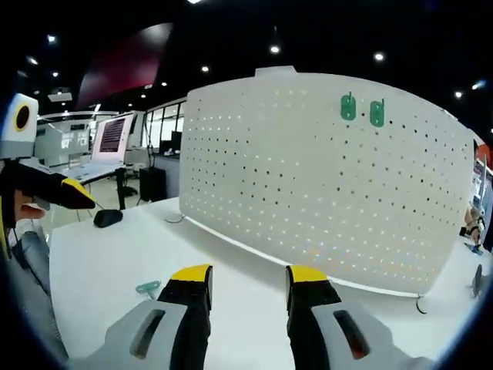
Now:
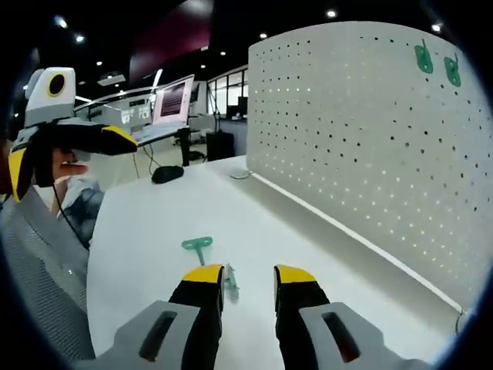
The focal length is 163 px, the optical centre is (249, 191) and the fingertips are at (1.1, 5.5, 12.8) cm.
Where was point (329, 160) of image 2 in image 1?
[255, 204]
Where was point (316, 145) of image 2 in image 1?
[243, 191]
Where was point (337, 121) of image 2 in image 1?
[262, 169]
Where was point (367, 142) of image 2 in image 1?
[290, 187]
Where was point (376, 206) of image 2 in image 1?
[311, 241]
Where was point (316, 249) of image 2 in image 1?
[261, 284]
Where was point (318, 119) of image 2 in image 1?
[244, 167]
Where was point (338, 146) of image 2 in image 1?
[263, 191]
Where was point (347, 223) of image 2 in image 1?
[286, 258]
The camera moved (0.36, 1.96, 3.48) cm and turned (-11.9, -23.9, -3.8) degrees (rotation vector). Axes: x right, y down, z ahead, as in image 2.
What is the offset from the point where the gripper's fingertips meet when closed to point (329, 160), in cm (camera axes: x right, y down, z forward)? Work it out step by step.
In image 1: (255, 204)
Lens distortion: too large to triangulate
Depth by eye: about 25.1 cm
Right of the camera: about 13.7 cm
Down from the camera: about -5.2 cm
Offset = (right, down, depth) - fingertips = (13.7, -5.2, 25.1) - (1.1, 5.5, 12.8) = (12.6, -10.7, 12.3) cm
Is that point where the fingertips would close? no
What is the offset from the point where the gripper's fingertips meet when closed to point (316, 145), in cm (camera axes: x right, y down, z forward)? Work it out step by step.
In image 1: (243, 191)
Lens distortion: too large to triangulate
Depth by eye: about 26.5 cm
Right of the camera: about 11.9 cm
Down from the camera: about -8.1 cm
Offset = (right, down, depth) - fingertips = (11.9, -8.1, 26.5) - (1.1, 5.5, 12.8) = (10.8, -13.6, 13.7) cm
Is that point where the fingertips would close? no
